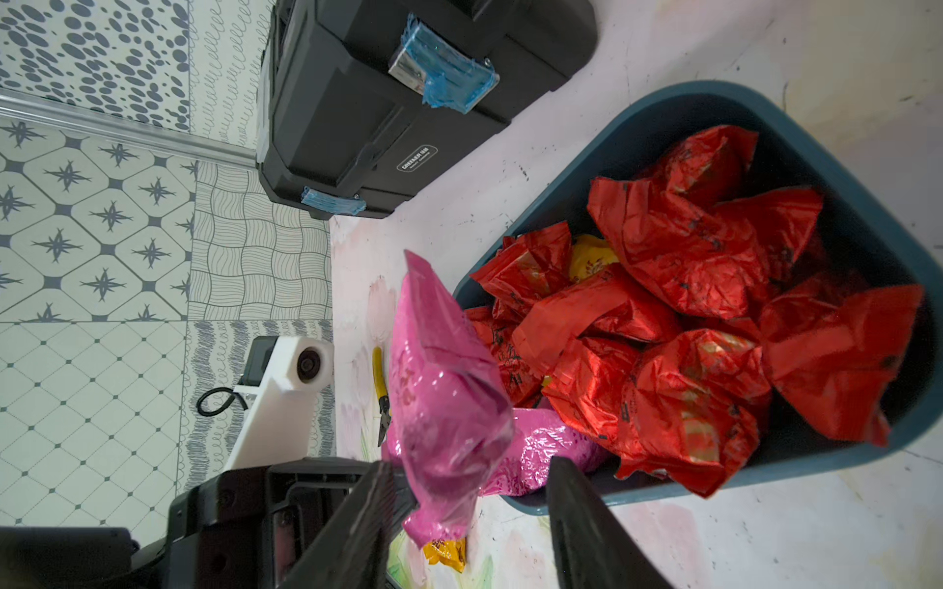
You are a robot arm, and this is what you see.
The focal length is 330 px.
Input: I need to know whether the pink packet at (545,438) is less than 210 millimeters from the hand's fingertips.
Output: Yes
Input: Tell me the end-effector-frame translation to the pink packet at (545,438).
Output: 51 millimeters right / 95 millimeters down / 94 millimeters forward
